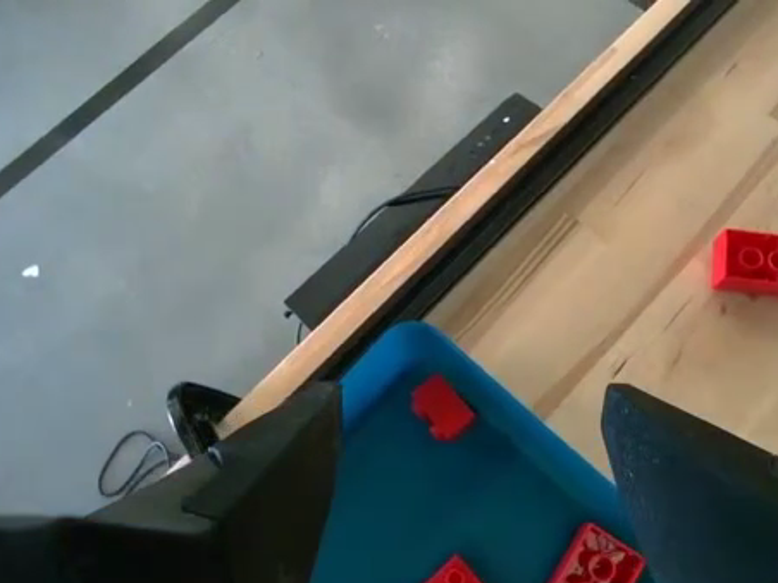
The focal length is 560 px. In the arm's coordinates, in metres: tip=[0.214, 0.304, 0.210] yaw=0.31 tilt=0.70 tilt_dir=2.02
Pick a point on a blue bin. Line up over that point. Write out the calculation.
Blue bin: at (487, 497)
Spot straight below the gripper: (496, 477)
Error right in the picture ≈ -0.006 m
Error up in the picture ≈ -0.011 m
Picture right, in the arm's axes = (cos(yaw), sin(yaw)) = (cos(0.31), sin(0.31)) = (0.952, 0.305)
Picture up, in the arm's axes = (-sin(yaw), cos(yaw)) = (-0.305, 0.952)
Move = error right * picture right + error up * picture up = -0.006 * (0.952, 0.305) + (-0.011) * (-0.305, 0.952) = (-0.002, -0.012) m
Target = tip + move = (0.214, 0.304) + (-0.002, -0.012) = (0.212, 0.292) m
Length of the move = sqrt((-0.002)^2 + (-0.012)^2) = 0.012 m
Already lined up (within 0.02 m)? 0.012 < 0.02, so yes
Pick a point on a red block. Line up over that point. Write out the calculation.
Red block: at (766, 263)
Spot straight below the gripper: (496, 477)
Error right in the picture ≈ 0.161 m
Error up in the picture ≈ 0.116 m
Picture right, in the arm's axes = (cos(yaw), sin(yaw)) = (cos(0.31), sin(0.31)) = (0.952, 0.305)
Picture up, in the arm's axes = (-sin(yaw), cos(yaw)) = (-0.305, 0.952)
Move = error right * picture right + error up * picture up = 0.161 * (0.952, 0.305) + 0.116 * (-0.305, 0.952) = (0.118, 0.160) m
Target = tip + move = (0.214, 0.304) + (0.118, 0.160) = (0.332, 0.464) m
Length of the move = sqrt(0.118^2 + 0.160^2) = 0.199 m
Already lined up (within 0.02 m)? 0.199 >= 0.02, so no
